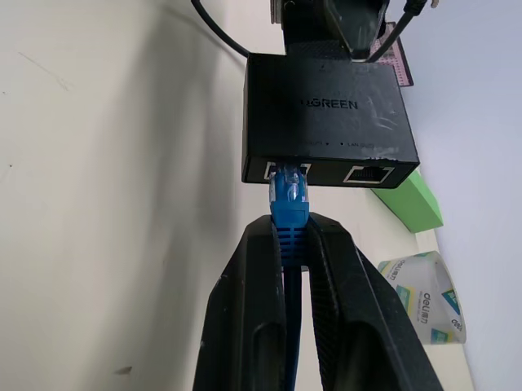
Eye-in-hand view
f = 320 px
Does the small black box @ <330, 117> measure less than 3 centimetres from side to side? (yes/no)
No.
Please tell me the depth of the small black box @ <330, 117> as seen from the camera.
10.6 centimetres.
